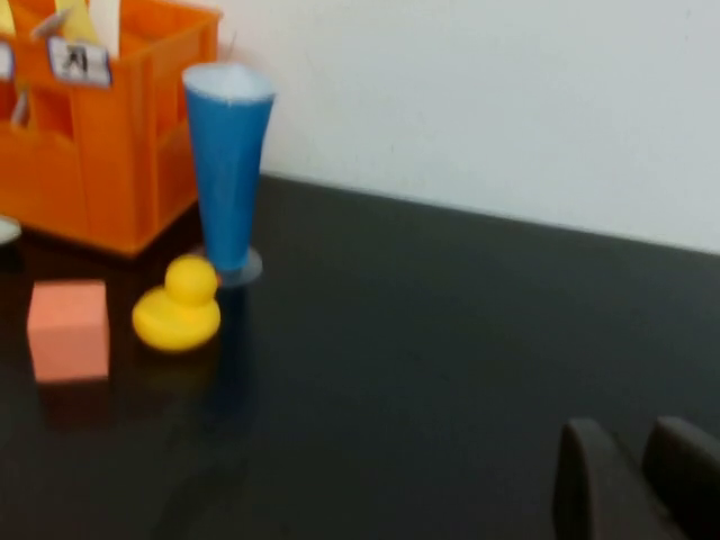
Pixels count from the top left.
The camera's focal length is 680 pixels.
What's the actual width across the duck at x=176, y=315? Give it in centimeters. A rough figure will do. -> 6 centimeters
